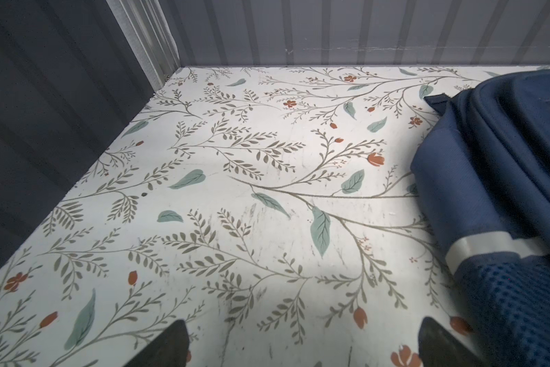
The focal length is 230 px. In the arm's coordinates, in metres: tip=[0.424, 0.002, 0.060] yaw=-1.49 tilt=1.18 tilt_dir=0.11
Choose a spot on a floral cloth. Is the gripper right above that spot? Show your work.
Floral cloth: pixel (243, 220)
Going straight down, the gripper lands at: (305, 354)
Gap right in the image ≈ -0.048 m
Gap up in the image ≈ 0.086 m
Image right, in the arm's axes = (cos(yaw), sin(yaw)) = (cos(-1.49), sin(-1.49)) = (0.081, -0.997)
Image up, in the arm's axes = (-sin(yaw), cos(yaw)) = (0.997, 0.081)
Move = gap right * image right + gap up * image up = -0.048 * (0.081, -0.997) + 0.086 * (0.997, 0.081) = (0.082, 0.055) m
Goal = tip + move = (0.424, 0.002) + (0.082, 0.055) = (0.506, 0.057) m
Length of the move = sqrt(0.082^2 + 0.055^2) = 0.099 m
Lined up (within 0.02 m)? 0.099 >= 0.02, so no
